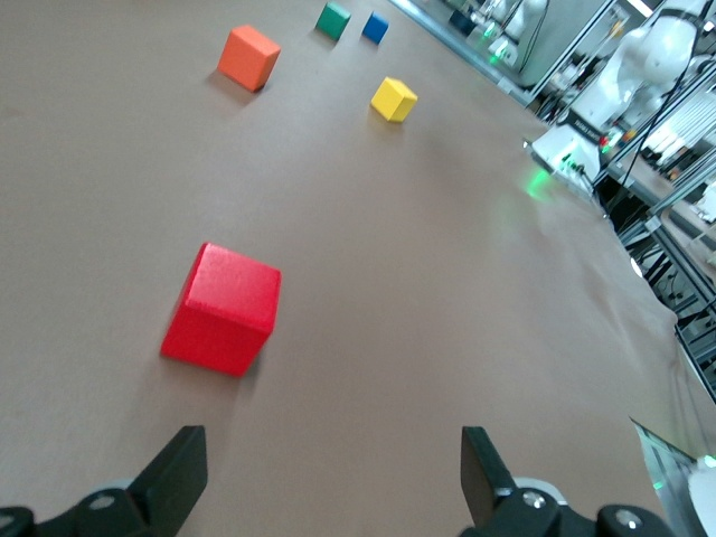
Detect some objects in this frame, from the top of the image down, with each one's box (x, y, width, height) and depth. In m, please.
1. green cube: [317, 2, 34, 39], 0.871 m
2. blue cube: [362, 11, 26, 33], 1.077 m
3. orange cube: [218, 25, 63, 67], 0.499 m
4. yellow cube: [370, 77, 47, 45], 0.711 m
5. red cube: [161, 243, 121, 133], 0.226 m

